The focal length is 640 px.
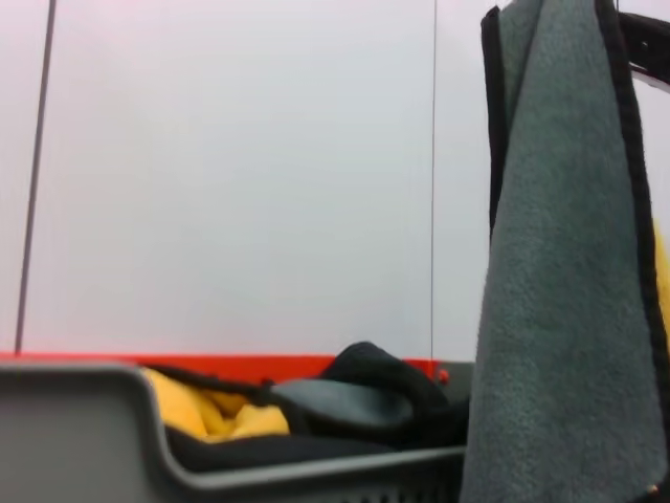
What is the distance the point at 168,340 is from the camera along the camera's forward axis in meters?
0.46

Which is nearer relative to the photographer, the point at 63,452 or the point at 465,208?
the point at 63,452

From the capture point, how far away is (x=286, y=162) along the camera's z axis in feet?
1.78

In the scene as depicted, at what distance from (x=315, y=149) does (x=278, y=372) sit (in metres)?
0.20

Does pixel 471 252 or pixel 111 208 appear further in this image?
pixel 471 252

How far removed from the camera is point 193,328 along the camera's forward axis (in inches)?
18.72

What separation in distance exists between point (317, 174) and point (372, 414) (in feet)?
0.96

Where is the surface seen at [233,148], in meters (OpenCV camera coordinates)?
(-0.076, -0.086, 0.512)

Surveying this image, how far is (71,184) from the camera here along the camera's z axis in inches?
17.11

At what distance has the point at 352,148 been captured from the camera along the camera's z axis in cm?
58.8

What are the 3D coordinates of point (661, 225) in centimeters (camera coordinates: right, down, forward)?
(43.5, -3.9, 84.1)

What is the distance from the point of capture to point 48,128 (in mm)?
431

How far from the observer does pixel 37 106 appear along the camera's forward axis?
429mm

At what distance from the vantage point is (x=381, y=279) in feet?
1.94

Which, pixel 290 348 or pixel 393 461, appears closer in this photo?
pixel 393 461

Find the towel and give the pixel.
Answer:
(565,314)

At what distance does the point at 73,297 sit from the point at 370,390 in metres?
0.22

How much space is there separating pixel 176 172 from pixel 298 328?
161 mm
